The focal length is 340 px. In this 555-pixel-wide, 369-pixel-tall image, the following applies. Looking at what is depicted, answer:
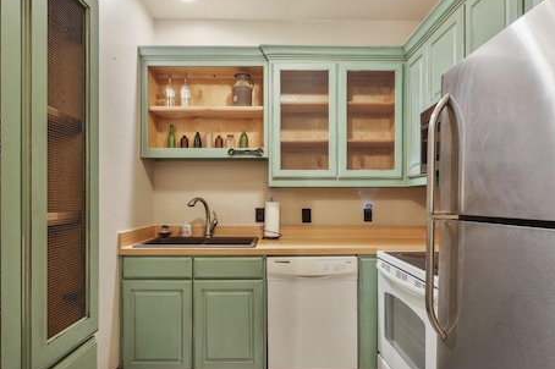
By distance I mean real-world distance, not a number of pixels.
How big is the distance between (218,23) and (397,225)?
226cm

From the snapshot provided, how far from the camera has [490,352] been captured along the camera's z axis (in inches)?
30.0

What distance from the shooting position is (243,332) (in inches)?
84.2

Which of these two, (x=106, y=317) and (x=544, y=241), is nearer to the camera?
(x=544, y=241)

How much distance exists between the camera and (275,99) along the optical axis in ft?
8.49

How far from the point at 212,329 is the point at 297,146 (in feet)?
4.83

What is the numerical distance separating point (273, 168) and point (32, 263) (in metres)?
1.95

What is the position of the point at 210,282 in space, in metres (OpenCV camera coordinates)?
(-0.44, 0.65, 2.16)

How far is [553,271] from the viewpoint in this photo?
63 cm

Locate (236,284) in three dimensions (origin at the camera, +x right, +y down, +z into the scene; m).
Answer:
(-0.27, 0.66, 2.16)

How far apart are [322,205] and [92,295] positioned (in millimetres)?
2061

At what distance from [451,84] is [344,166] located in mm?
1611

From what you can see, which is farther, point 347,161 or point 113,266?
point 347,161

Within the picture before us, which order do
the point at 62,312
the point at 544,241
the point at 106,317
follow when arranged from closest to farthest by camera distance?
the point at 544,241, the point at 62,312, the point at 106,317

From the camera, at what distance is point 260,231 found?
2.76 metres

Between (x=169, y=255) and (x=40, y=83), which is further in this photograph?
(x=169, y=255)

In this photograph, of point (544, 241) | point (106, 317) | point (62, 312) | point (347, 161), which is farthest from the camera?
point (347, 161)

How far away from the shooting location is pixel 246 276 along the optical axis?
2.17 metres

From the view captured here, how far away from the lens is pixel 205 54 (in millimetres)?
2604

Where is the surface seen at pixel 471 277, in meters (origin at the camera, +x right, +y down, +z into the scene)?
(0.49, 0.24, 0.84)

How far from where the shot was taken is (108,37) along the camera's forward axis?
2.07 meters

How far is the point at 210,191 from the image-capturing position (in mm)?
2811

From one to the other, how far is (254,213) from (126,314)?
3.97ft
